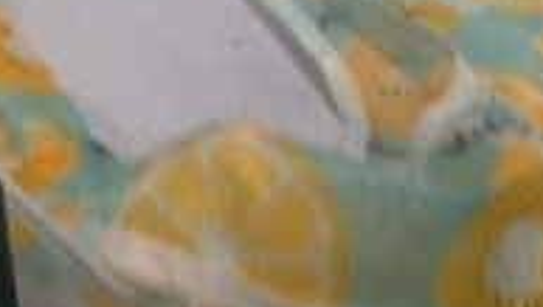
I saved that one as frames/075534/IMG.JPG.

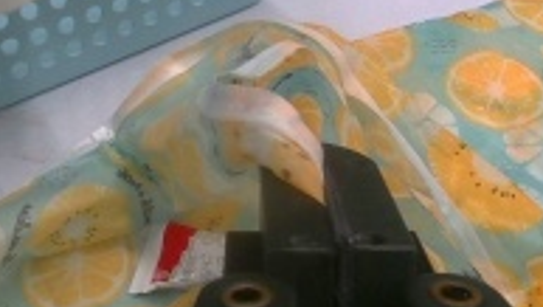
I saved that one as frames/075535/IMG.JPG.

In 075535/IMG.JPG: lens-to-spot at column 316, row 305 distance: 83 mm
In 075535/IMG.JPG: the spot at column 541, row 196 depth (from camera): 275 mm
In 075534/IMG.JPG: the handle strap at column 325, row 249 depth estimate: 105 mm
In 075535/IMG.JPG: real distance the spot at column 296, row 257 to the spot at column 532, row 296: 195 mm
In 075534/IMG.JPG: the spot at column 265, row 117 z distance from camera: 189 mm
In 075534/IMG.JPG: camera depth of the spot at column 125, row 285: 115 mm
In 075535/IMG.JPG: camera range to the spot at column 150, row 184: 254 mm
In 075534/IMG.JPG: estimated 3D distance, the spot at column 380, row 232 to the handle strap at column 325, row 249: 10 mm
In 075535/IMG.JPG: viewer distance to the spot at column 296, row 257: 83 mm
